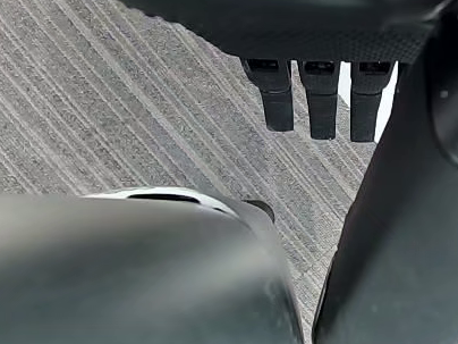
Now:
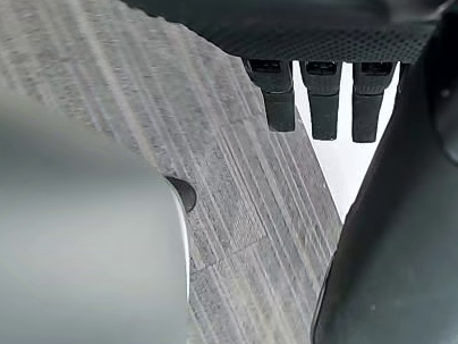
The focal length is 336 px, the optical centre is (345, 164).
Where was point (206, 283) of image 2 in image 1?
[307, 289]
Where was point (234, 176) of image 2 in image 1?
[301, 183]
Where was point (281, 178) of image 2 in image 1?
[346, 171]
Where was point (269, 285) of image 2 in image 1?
hidden
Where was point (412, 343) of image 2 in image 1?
on the gripper
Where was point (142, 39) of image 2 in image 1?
[180, 81]
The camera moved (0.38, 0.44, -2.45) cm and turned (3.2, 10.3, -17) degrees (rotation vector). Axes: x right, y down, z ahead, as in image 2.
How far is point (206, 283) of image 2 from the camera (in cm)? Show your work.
In image 1: (307, 289)
Lens distortion: small
With the camera's turn undone = (307, 289) rotated by (-3.2, -10.3, 17) degrees = (202, 290)
Disparity in y = 290 - 283 = 7 px, too small to triangulate
Depth ~ 57.2 cm
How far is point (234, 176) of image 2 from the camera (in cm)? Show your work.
In image 1: (301, 183)
Lens distortion: small
With the camera's turn undone = (301, 183) rotated by (-3.2, -10.3, 17) degrees = (231, 179)
Disparity in x = 231 - 234 = -3 px, too small to triangulate
Depth ~ 60.9 cm
